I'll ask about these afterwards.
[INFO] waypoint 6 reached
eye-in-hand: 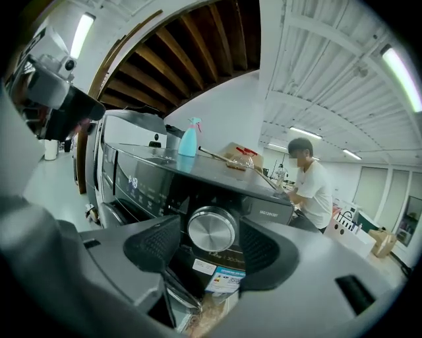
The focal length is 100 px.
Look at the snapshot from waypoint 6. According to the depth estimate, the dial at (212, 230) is 0.11 m from the camera.
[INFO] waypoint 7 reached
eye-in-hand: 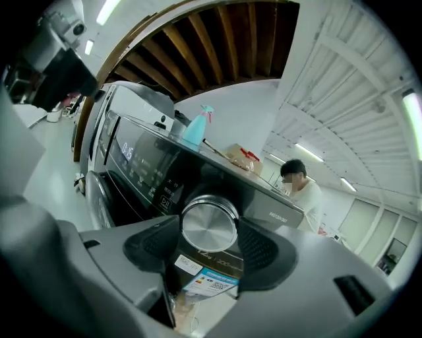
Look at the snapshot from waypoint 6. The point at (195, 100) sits 1.62 m from the camera.
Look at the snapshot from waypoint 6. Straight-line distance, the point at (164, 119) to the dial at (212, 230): 2.26 m.
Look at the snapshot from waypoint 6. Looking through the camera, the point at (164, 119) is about 1.84 m away.
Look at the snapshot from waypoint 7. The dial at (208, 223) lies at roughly 0.09 m from the camera.
